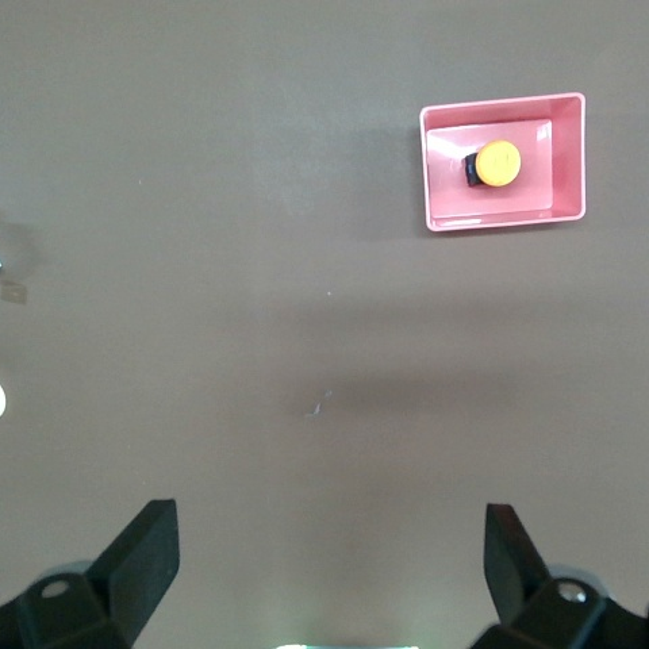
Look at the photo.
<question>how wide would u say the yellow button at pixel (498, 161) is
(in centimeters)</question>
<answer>3.9</answer>
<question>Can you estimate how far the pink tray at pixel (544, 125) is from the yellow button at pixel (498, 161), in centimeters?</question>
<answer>11.2</answer>
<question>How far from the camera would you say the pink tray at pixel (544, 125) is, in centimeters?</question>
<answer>52.3</answer>
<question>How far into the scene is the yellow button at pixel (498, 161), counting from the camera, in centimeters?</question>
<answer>45.3</answer>
